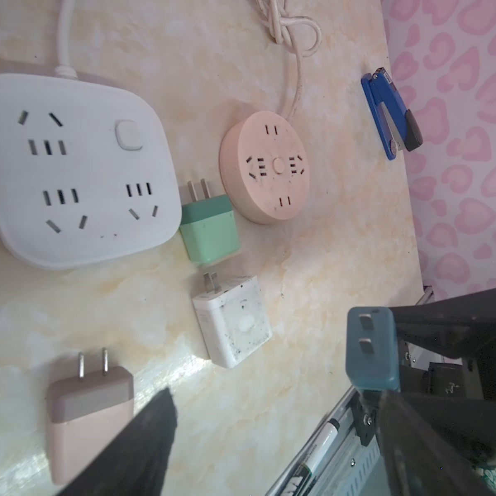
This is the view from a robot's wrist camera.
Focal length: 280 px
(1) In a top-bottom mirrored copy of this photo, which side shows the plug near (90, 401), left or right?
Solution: left
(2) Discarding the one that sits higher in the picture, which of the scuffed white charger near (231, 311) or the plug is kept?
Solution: the plug
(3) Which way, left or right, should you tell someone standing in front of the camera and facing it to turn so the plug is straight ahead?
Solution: right
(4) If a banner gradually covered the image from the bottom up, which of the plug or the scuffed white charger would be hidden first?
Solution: the plug
